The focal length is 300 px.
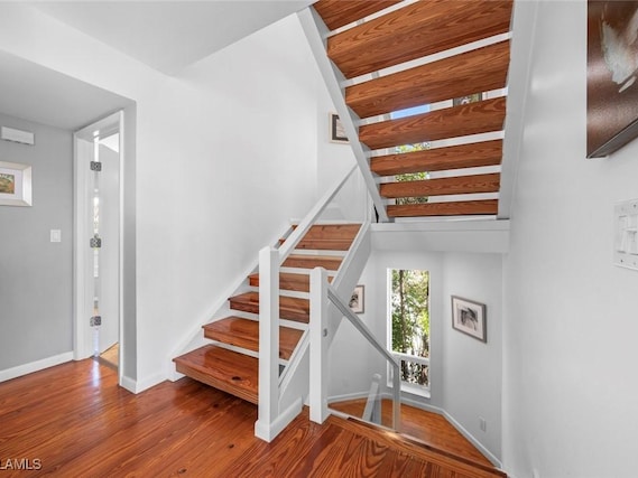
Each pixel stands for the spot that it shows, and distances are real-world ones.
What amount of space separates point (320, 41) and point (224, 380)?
228 cm

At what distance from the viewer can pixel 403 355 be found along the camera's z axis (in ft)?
15.9

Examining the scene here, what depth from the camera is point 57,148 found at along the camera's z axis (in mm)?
2654

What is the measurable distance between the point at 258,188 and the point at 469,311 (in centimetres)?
309

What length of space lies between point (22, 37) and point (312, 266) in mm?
2124

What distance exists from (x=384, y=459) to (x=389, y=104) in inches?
83.2

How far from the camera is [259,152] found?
11.6 ft

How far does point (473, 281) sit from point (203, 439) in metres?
3.43

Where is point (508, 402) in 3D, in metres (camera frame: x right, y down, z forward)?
(1.66, 1.43, 2.62)

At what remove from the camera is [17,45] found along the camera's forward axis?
5.39ft

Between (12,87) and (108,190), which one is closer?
(12,87)

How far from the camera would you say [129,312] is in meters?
2.31

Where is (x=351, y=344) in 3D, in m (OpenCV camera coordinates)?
(0.52, 1.67, 4.79)

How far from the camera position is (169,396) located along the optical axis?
2194mm

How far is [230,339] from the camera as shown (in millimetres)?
2479

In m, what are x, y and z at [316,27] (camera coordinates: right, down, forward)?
(-0.01, -1.24, 1.77)

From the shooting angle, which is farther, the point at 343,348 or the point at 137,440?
the point at 343,348

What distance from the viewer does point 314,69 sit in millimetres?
4642

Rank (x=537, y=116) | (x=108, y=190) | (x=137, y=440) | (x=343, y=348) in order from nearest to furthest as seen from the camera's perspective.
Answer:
(x=537, y=116), (x=137, y=440), (x=108, y=190), (x=343, y=348)

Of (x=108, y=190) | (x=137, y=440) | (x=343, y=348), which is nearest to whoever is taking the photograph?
(x=137, y=440)

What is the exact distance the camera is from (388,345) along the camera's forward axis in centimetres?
498

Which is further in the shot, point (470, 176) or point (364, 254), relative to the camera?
point (364, 254)

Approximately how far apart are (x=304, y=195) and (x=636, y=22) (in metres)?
3.88
